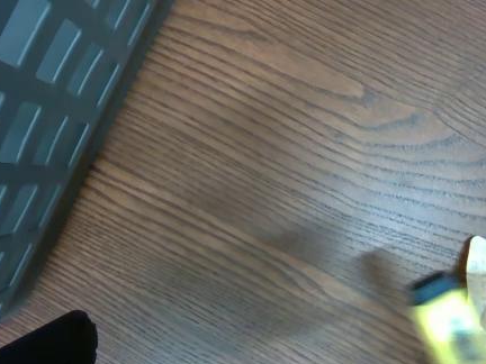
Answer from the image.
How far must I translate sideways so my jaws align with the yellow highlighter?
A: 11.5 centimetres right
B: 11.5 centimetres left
A
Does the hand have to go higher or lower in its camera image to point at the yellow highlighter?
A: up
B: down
B
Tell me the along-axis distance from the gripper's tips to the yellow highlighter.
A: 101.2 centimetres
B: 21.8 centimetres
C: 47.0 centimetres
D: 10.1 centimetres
D
